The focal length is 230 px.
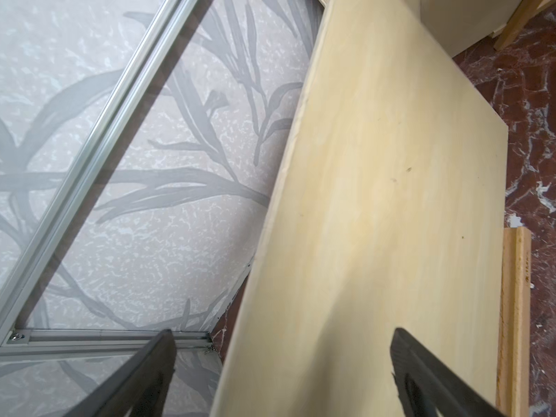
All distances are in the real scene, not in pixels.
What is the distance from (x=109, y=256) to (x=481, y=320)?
0.551 meters

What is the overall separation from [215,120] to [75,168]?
22.4 centimetres

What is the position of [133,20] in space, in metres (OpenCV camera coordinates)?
(-0.202, -0.247, 0.331)

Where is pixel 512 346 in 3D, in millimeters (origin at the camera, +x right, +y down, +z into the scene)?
(253, 139, 246)

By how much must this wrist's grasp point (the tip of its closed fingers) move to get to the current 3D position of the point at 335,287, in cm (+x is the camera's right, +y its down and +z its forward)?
(2.9, -1.0, 3.0)

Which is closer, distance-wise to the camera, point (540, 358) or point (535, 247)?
point (540, 358)

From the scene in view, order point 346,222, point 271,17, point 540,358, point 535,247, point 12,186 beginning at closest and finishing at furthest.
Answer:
point 346,222 < point 540,358 < point 535,247 < point 12,186 < point 271,17

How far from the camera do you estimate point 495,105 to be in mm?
372

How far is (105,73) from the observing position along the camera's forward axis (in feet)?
1.106

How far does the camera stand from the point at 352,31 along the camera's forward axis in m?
0.141

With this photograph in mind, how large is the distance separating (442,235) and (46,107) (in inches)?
19.15

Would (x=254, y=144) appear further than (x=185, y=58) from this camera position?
Yes

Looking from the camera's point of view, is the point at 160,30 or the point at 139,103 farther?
the point at 139,103

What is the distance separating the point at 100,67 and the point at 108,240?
10.34 inches

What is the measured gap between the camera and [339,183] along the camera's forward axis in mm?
133

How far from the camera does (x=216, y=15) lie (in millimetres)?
376

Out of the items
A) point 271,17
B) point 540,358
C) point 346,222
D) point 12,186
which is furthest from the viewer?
point 271,17

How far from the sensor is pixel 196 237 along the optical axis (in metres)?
0.522

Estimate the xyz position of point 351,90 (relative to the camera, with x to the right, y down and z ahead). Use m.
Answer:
(0.044, -0.066, 0.139)

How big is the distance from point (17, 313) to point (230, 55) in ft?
1.695

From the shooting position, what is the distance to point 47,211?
346 mm

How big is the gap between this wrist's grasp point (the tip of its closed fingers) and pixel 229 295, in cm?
58.0

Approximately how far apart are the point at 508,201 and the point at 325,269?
14.25 inches

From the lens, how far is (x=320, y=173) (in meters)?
0.126

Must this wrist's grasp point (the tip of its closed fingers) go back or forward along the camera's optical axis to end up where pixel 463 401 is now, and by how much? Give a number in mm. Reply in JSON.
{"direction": "back", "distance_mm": 36}

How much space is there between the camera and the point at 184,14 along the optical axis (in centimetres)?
33.7

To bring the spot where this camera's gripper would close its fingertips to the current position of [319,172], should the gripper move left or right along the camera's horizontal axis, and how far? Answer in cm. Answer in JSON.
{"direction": "right", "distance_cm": 2.0}
